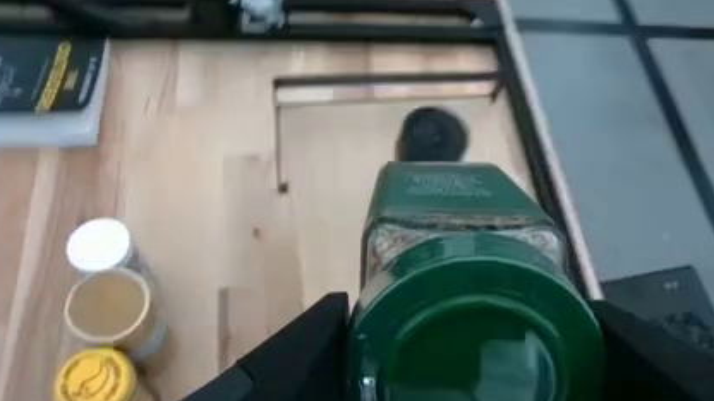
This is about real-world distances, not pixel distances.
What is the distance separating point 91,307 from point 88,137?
0.258 metres

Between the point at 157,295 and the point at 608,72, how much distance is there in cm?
177.7

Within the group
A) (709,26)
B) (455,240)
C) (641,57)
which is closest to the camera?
(455,240)

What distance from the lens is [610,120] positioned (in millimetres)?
1751

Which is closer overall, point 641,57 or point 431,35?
point 431,35

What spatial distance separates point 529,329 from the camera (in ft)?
0.280

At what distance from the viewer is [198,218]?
0.595 meters

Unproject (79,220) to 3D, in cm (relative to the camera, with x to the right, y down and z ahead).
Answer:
(-27.3, 2.1, 58.4)

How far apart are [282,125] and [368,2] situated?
35.9cm

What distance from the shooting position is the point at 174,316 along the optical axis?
53.9 centimetres

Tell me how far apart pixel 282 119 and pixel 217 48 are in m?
0.279

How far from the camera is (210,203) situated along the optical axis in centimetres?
60.6

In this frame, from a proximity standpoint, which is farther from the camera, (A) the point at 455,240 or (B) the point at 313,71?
(B) the point at 313,71

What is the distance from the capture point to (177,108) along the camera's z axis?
66.6 centimetres

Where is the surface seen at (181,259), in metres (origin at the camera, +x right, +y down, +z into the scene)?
(-0.172, 0.060, 0.570)

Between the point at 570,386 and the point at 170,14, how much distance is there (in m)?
0.737

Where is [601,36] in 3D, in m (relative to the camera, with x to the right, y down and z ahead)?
(0.893, -0.598, 1.964)

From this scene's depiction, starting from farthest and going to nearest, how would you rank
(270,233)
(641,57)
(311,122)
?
1. (641,57)
2. (270,233)
3. (311,122)

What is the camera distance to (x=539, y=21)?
196.7cm

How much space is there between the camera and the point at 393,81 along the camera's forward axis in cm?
71.8

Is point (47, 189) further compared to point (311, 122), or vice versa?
point (47, 189)

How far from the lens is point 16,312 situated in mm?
531
